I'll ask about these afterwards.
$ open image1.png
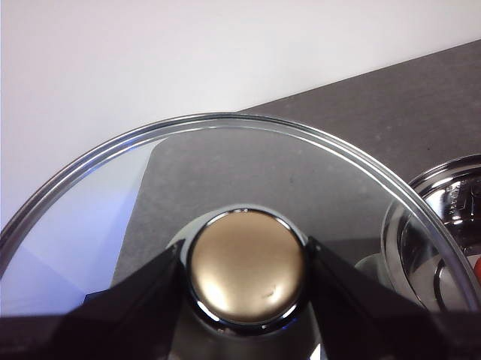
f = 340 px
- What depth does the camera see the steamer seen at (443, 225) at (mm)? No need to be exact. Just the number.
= 162
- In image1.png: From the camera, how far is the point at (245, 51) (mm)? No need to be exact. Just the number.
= 747
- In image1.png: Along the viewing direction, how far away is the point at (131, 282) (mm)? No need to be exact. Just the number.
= 95
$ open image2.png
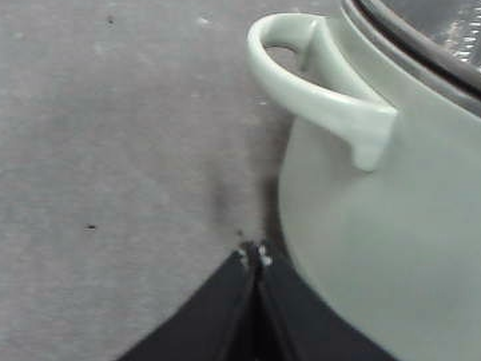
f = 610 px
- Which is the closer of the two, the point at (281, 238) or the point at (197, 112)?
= point at (281, 238)
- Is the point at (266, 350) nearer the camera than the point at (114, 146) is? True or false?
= true
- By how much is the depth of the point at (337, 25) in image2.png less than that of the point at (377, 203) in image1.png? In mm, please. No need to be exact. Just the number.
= 289
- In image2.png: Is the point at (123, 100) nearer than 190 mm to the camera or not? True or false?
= false
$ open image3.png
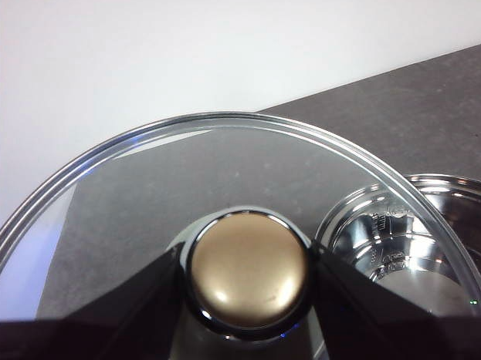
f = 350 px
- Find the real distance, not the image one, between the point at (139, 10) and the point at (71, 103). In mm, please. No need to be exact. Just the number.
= 243
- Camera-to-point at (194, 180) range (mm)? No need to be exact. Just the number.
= 734
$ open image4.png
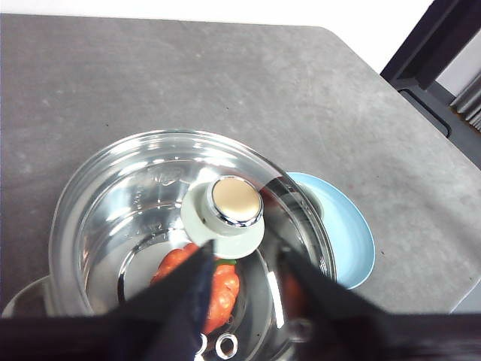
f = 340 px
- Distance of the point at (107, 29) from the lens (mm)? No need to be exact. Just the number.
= 664
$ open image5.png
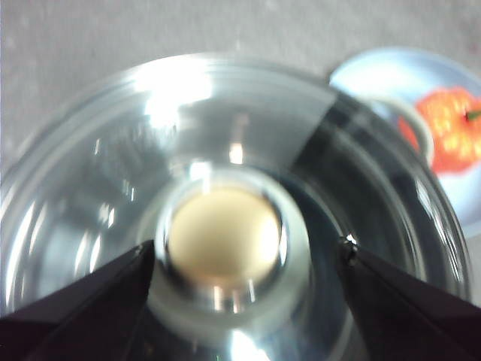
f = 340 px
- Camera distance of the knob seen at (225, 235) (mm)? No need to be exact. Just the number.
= 114
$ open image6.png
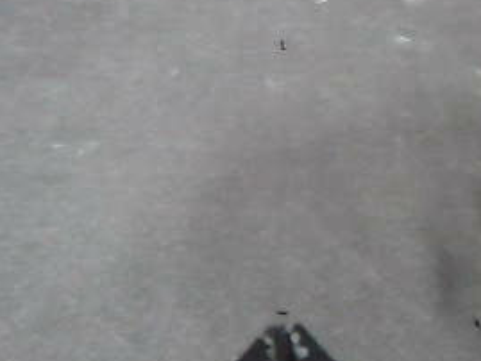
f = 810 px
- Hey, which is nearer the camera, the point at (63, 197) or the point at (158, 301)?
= point at (158, 301)
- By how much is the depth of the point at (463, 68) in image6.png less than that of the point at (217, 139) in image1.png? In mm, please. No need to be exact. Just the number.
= 327
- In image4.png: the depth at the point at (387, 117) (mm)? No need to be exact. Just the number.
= 858
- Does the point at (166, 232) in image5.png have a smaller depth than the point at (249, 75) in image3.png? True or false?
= true
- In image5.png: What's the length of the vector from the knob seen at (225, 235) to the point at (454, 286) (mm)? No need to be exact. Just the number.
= 130
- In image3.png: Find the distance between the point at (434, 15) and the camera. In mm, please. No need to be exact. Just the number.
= 764
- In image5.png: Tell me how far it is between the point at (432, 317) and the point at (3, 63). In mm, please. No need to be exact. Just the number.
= 443
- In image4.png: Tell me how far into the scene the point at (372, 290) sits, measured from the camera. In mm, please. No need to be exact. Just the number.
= 501
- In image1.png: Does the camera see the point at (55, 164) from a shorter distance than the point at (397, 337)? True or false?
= false
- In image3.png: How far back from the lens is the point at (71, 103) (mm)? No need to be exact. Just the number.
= 750
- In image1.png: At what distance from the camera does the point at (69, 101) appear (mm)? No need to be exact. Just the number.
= 785
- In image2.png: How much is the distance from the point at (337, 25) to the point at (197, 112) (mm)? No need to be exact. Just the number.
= 187
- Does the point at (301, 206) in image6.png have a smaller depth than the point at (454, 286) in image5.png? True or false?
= false
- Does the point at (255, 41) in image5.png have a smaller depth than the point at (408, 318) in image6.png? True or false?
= false
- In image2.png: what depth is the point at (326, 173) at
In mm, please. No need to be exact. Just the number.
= 226
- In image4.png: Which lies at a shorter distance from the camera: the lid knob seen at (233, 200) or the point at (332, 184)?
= lid knob seen at (233, 200)
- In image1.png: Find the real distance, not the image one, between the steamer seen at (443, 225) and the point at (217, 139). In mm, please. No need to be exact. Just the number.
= 673
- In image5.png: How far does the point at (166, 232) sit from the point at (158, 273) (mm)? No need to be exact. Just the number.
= 18
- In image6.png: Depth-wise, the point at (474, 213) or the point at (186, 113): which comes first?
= point at (474, 213)
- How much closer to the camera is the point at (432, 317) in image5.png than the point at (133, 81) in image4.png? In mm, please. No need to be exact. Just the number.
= 518
